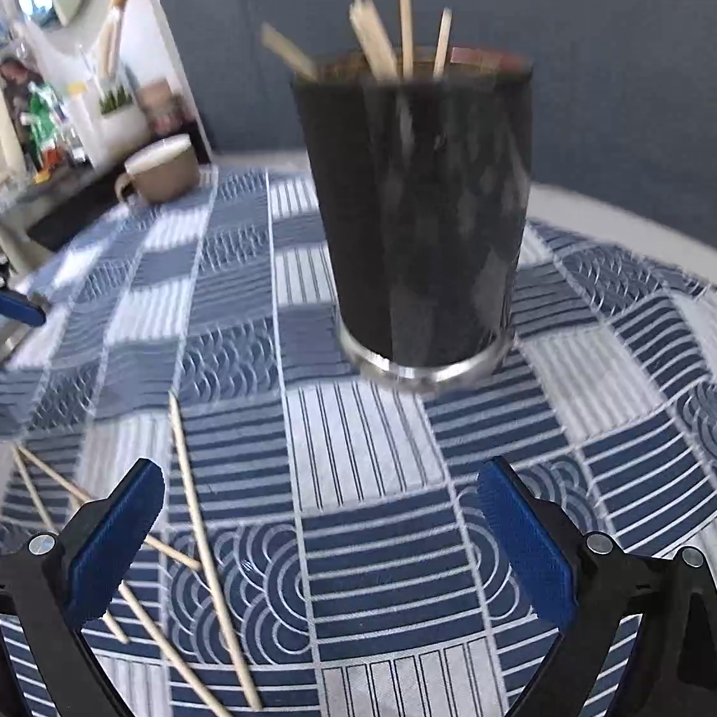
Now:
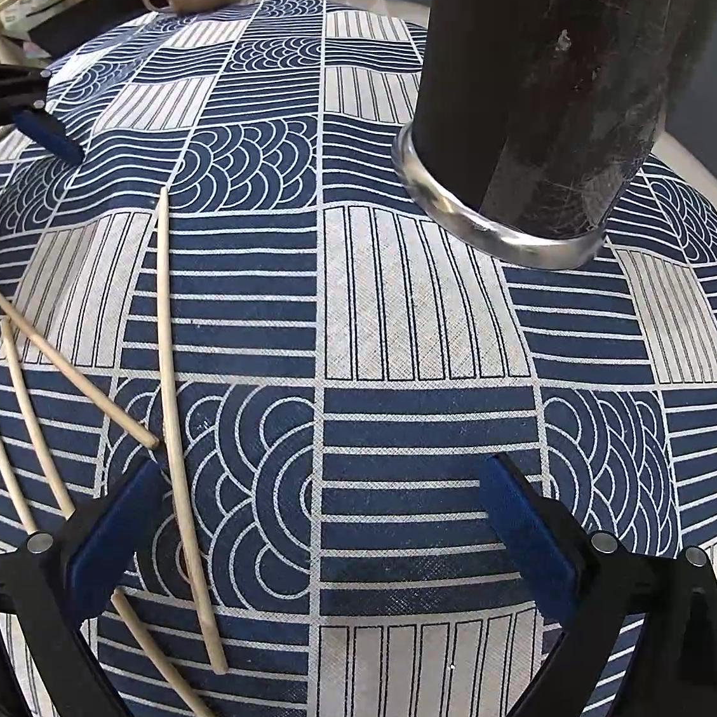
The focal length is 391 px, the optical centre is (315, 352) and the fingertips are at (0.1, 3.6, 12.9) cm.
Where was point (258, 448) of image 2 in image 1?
[264, 561]
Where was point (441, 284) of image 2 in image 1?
[372, 429]
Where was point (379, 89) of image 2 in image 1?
[318, 267]
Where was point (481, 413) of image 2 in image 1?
[411, 513]
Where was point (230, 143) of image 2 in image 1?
[214, 347]
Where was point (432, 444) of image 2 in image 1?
[379, 540]
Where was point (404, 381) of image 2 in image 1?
[353, 503]
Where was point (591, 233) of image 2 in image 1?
[496, 340]
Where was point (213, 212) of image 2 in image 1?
[211, 409]
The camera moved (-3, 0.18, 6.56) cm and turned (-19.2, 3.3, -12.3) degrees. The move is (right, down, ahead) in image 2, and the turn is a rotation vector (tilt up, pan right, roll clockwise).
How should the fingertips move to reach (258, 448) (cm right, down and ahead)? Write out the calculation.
Same point in image 1: (264, 561)
Lens distortion: too large to triangulate
Depth by eye ≈ 11.6 cm
Right of the camera = (x − centre x) × depth ÷ focal length = (258 − 315) × 11.6 ÷ 391 = -1.7 cm
Down from the camera = (y − centre y) × depth ÷ focal length = (448 − 352) × 11.6 ÷ 391 = 2.8 cm
From the fingertips = (right, down, depth) − fingertips = (-1.7, 2.8, 11.6) − (0.1, 3.6, 12.9) = (-1.8, -0.8, -1.3) cm
Is that point where the fingertips would close? maybe
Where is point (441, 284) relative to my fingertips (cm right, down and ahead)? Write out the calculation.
Same point in image 1: (372, 429)
Lens distortion: small
Corrected for the turn = (372, 429) rotated by (19.2, -3.3, 12.3) degrees = (345, 305)
Parallax in x = 345 − 441 = -96 px
Pixels from centre = 345 − 315 = 30 px
Depth = (focal length × move right − pixels from centre × move ahead) ÷ parallax = (391 × (-3) − 30 × 6.56) ÷ (-96) = (-1173 − 196.8) ÷ (-96) = -1369.8 ÷ (-96) = 14.3 cm
Right of the camera ≈ 4.8 cm
Down from the camera ≈ -2.6 cm
From the fingertips = (right, down, depth) − fingertips = (4.8, -2.6, 14.3) − (0.1, 3.6, 12.9) = (4.7, -6.2, 1.4) cm
Is that point where the fingertips would close? no
